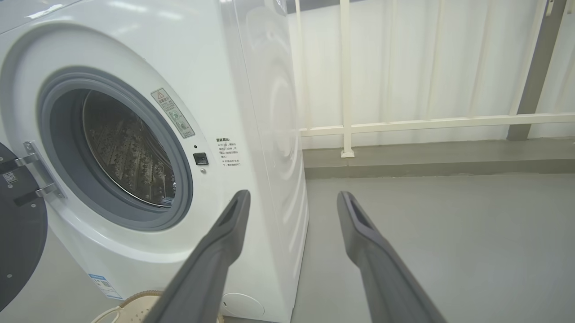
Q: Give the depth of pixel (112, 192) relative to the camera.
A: About 54.2 cm
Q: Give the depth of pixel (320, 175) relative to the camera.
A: About 123.2 cm
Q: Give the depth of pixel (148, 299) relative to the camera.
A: About 52.7 cm
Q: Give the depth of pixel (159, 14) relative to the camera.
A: About 26.3 cm
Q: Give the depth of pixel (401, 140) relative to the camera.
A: About 128.1 cm
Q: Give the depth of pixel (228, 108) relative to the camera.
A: About 30.2 cm
